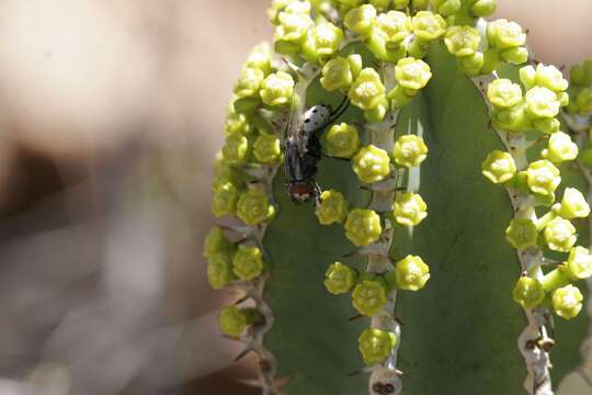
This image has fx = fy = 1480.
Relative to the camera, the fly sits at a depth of 186 mm.
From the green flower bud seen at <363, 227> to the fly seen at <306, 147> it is 13 mm.
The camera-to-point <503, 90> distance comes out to 179 mm.
